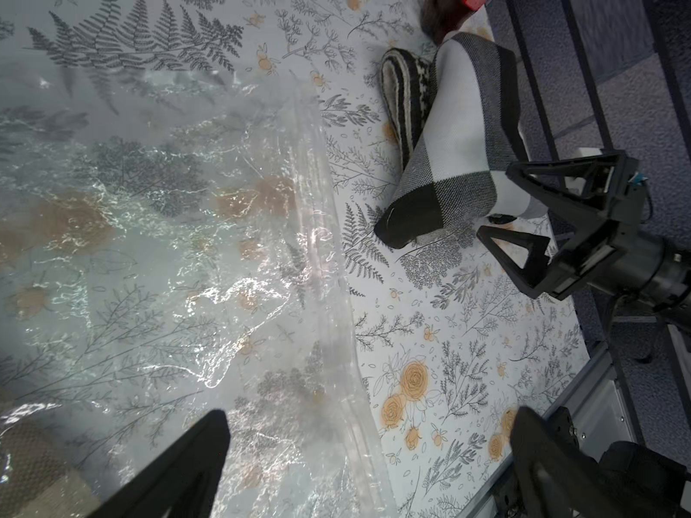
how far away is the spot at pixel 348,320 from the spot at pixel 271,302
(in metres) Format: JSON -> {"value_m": 0.080}
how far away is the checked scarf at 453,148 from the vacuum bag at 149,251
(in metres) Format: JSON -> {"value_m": 0.291}
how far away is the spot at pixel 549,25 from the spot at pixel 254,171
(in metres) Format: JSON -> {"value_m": 0.634}
